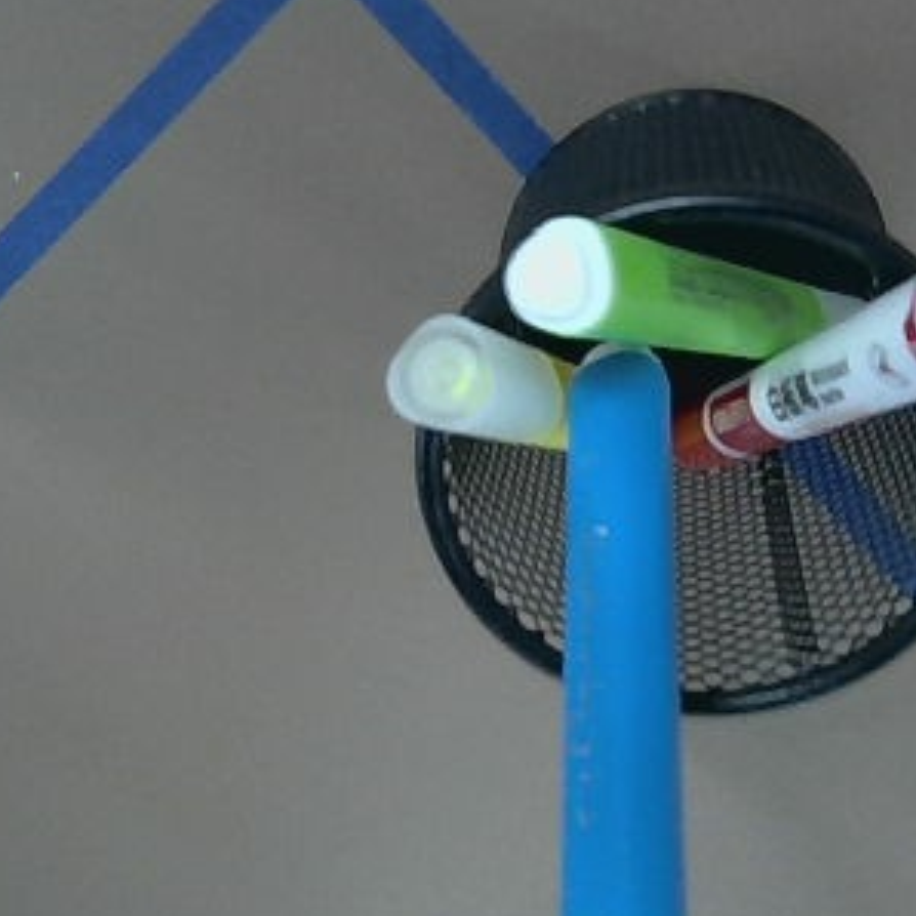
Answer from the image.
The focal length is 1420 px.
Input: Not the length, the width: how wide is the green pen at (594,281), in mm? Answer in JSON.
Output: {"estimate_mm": 14}
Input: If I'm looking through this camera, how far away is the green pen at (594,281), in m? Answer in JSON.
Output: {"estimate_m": 0.186}
